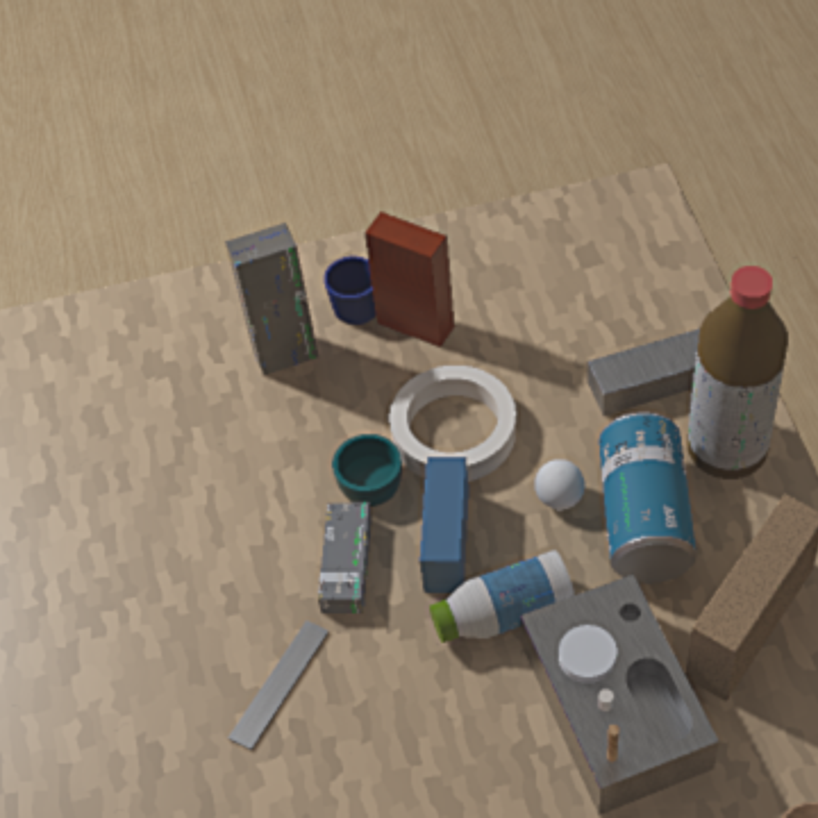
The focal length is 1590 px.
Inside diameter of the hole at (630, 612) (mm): 16
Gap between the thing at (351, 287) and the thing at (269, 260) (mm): 25
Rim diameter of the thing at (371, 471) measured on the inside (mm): 48
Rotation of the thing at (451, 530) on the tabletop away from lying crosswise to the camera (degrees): 86
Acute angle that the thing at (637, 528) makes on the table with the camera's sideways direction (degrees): 90
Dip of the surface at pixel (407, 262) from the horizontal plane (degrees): 89
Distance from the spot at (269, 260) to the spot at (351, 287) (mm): 161
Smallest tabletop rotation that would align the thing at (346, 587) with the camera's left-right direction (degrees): 87
